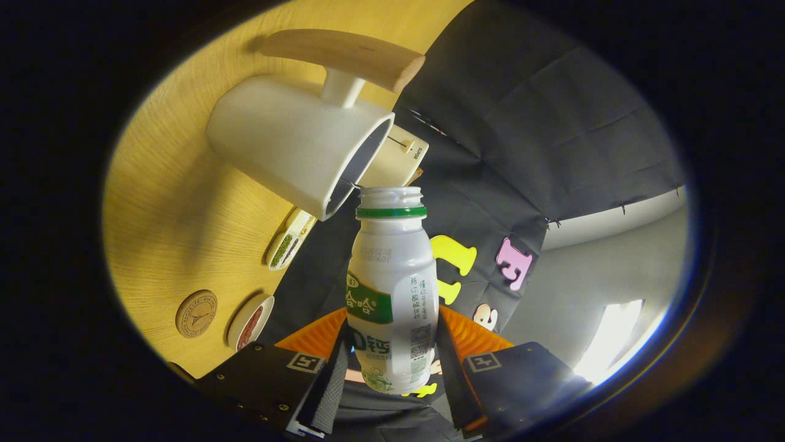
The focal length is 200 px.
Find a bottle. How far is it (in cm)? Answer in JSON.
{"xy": [390, 278], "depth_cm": 9.7}
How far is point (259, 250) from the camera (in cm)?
30.9
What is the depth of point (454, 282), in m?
0.997
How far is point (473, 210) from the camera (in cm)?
112.6
